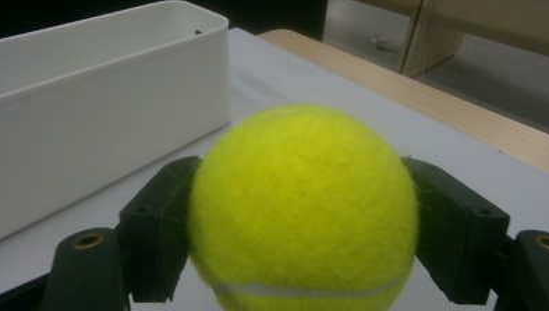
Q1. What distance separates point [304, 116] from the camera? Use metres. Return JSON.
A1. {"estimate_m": 0.069}

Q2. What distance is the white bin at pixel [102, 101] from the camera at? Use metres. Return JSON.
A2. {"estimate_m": 0.197}

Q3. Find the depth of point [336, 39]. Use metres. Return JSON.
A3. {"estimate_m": 2.151}

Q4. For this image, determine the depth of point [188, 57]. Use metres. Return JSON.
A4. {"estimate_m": 0.223}

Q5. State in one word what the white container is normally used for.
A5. Storage

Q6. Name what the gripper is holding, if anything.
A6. A yellow tennis ball

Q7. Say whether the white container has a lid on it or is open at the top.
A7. The white container is open at the top.

